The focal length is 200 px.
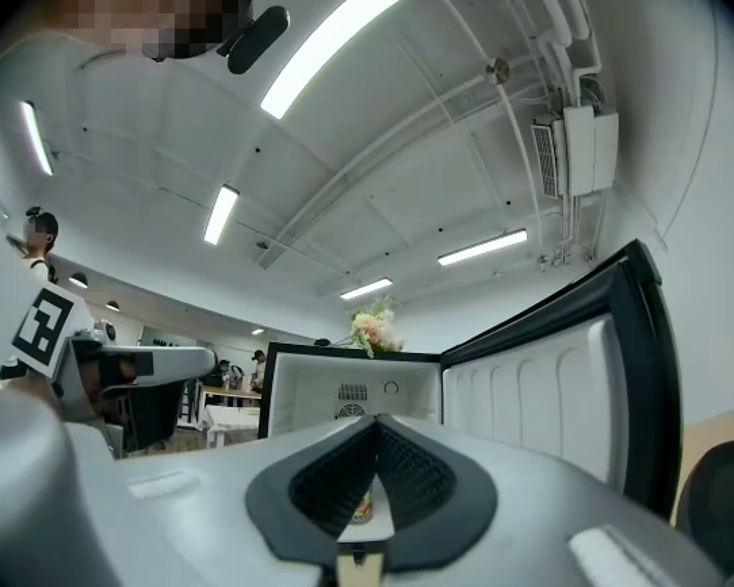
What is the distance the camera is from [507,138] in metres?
1.705

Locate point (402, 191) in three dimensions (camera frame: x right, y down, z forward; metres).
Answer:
(0.468, -1.379, 2.598)

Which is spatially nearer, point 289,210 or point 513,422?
point 513,422

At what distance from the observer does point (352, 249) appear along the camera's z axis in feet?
12.442

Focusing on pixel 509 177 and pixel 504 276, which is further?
pixel 504 276

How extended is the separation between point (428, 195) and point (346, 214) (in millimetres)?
1233

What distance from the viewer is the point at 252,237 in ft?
11.607

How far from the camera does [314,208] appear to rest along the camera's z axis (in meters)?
2.945

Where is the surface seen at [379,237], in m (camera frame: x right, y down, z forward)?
(0.216, -0.970, 3.476)

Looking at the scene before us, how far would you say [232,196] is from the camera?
1.872 m

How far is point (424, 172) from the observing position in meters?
2.309

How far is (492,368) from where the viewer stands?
9.20 inches

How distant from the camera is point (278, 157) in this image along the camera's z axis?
2.281 meters

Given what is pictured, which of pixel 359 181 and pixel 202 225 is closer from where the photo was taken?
pixel 359 181

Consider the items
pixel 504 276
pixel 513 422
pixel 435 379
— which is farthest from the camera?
pixel 504 276

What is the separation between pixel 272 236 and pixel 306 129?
2082 millimetres

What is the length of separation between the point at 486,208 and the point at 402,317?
2901mm

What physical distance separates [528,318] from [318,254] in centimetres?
406.1

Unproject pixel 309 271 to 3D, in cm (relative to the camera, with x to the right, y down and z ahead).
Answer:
(-129.2, -51.0, 453.8)

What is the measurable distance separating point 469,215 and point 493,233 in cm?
60.3

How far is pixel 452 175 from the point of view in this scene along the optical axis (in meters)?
2.281

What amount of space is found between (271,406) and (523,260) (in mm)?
4190

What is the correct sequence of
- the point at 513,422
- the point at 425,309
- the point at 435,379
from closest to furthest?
the point at 513,422, the point at 435,379, the point at 425,309
